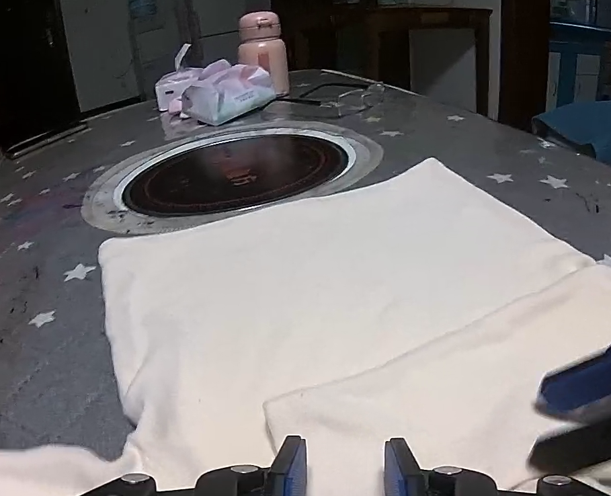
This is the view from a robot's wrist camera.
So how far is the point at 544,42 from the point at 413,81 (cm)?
98.0 centimetres

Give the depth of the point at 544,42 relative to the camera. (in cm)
228.3 centimetres

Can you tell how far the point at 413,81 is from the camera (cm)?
310.2 centimetres

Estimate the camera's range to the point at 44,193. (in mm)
553 millimetres

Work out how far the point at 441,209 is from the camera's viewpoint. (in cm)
35.5 centimetres

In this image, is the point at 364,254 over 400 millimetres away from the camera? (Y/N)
N

